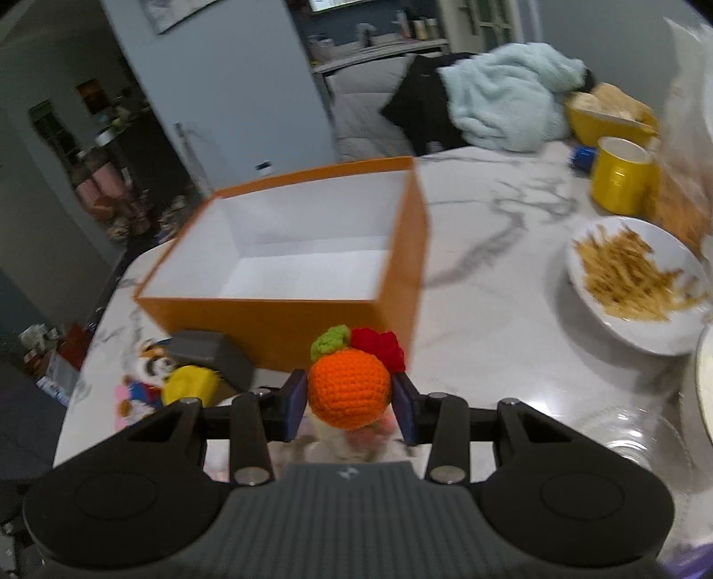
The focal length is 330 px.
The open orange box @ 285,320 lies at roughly 0.26 m from the camera.
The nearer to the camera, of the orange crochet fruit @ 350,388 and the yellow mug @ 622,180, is the orange crochet fruit.
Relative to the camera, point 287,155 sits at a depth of 1.84 m.
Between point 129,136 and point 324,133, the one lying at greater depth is point 129,136.
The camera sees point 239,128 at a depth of 1.66 m.
